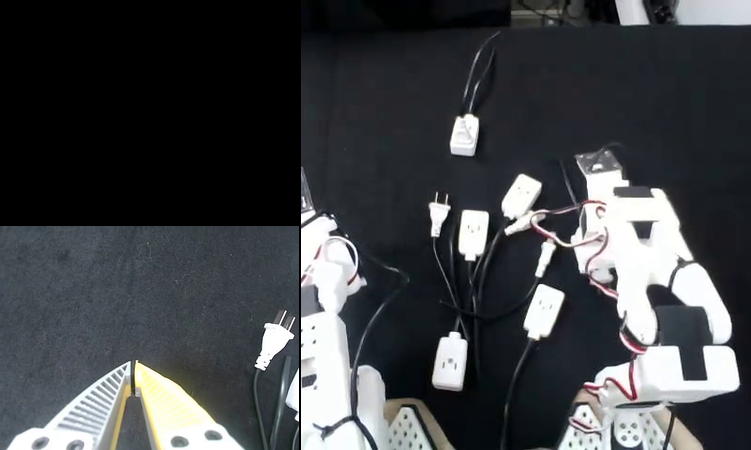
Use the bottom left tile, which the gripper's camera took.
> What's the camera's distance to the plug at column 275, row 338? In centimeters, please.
It's 17.5 centimeters away.
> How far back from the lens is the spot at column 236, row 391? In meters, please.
I'd say 0.175 meters.
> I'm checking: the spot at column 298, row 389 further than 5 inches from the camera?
Yes.
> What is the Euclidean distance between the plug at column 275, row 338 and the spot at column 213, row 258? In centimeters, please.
About 8.7 centimeters, straight-line.
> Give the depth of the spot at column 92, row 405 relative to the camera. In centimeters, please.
The depth is 9.2 centimeters.
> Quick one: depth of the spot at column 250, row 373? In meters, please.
Depth: 0.179 meters.
